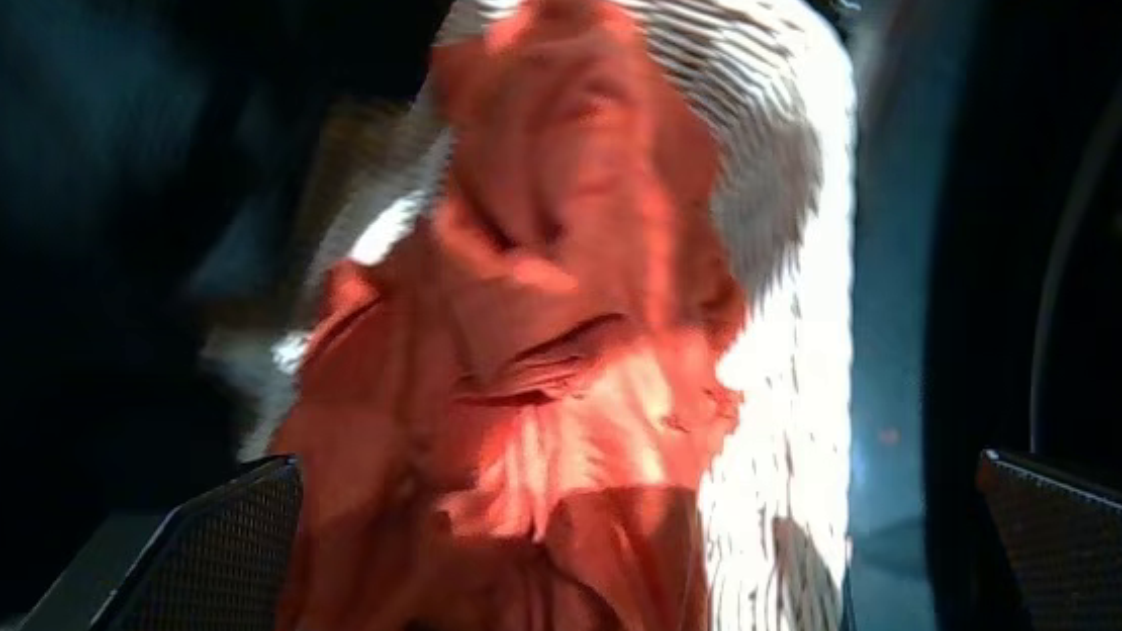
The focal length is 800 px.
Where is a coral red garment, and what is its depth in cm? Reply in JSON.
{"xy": [512, 415], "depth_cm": 21.6}
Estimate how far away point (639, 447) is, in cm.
21.3
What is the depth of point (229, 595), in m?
0.085
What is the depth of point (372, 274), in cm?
23.7
